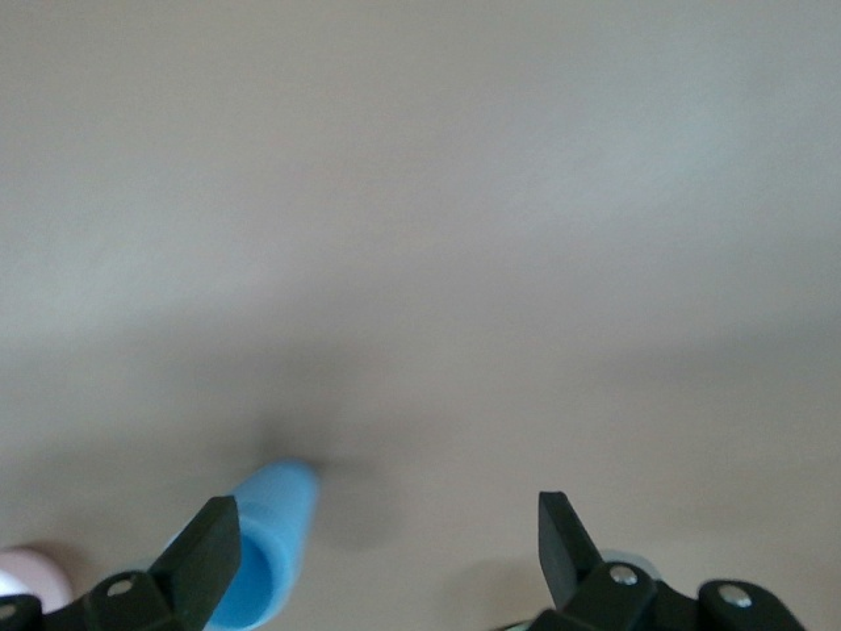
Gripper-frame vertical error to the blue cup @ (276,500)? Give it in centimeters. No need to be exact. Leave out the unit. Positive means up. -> -10
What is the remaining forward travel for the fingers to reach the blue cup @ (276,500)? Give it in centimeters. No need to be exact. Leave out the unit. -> 20
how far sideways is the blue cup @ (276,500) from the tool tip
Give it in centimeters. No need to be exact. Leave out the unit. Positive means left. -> 10
